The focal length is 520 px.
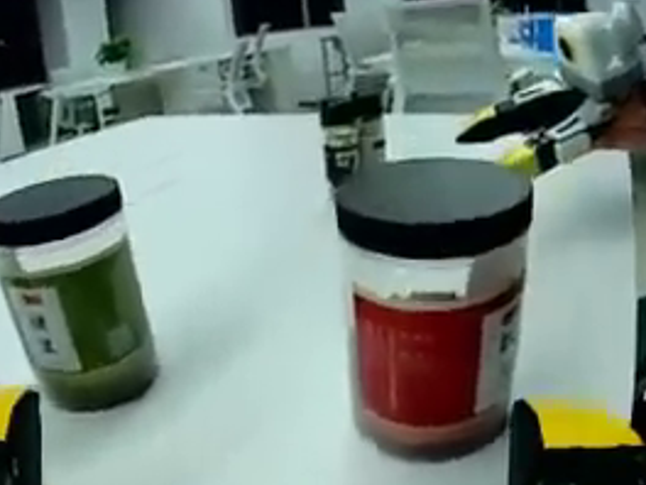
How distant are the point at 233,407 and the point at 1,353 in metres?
0.19

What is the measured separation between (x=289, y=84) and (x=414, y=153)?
13.463 ft

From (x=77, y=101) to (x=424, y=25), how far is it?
131.19 inches

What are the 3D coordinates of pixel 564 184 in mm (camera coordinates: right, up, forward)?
(270, 56, 532)

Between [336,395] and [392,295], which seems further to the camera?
[336,395]

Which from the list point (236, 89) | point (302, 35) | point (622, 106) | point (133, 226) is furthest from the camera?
point (302, 35)

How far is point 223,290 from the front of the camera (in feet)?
1.31

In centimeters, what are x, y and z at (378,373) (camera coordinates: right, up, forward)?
(2.4, -5.6, 21.6)

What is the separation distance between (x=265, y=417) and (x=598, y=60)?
0.37 m

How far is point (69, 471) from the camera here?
0.22 m

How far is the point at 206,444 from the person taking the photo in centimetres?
24.7

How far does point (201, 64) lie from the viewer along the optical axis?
4.04 metres

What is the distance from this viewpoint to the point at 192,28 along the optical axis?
5.43m

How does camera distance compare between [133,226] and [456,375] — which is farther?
[133,226]

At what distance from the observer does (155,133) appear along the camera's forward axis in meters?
1.05

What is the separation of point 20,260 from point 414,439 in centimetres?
20.8

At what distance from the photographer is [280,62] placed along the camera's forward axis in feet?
14.68

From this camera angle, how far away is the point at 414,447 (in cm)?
22.2

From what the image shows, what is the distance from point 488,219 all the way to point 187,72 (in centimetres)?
430.4

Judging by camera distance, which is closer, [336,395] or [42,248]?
[42,248]

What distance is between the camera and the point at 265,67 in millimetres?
4326

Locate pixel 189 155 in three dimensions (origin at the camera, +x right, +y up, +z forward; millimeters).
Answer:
(-220, 142, 829)

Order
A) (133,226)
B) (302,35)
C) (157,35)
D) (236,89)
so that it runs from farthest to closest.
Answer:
(157,35)
(302,35)
(236,89)
(133,226)
